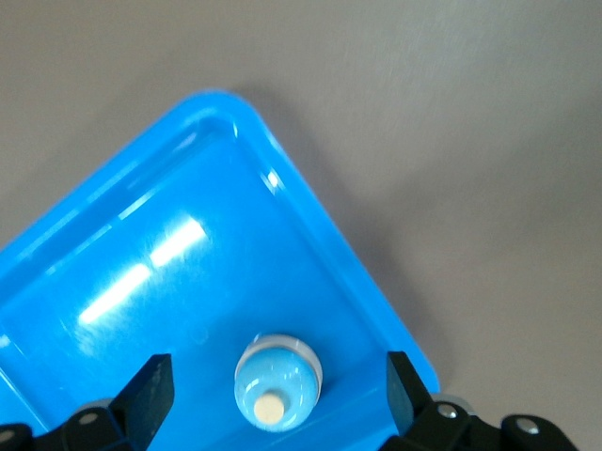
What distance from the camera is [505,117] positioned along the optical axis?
231 mm

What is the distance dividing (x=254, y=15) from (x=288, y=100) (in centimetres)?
5.9

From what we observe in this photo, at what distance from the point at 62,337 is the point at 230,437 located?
15.9cm

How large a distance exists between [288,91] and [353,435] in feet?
0.800

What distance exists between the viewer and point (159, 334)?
11.16 inches

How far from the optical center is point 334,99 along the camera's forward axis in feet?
0.790

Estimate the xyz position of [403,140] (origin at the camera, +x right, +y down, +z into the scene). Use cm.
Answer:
(6.6, -5.7, 24.0)

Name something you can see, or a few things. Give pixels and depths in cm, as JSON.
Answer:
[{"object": "blue bell", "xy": [277, 385], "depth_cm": 24.1}]

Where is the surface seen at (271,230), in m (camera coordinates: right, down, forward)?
(-0.022, 0.003, 0.258)

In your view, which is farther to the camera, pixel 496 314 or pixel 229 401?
pixel 229 401

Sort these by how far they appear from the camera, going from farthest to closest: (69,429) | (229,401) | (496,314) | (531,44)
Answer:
(229,401) > (496,314) > (531,44) > (69,429)

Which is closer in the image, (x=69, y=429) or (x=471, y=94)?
(x=69, y=429)

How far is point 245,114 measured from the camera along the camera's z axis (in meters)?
0.217

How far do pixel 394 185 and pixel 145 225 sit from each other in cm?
18.2

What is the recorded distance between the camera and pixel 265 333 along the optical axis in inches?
10.78

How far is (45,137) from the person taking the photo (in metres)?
0.270

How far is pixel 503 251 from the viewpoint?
0.245 meters

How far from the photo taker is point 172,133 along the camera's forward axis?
22.4 cm
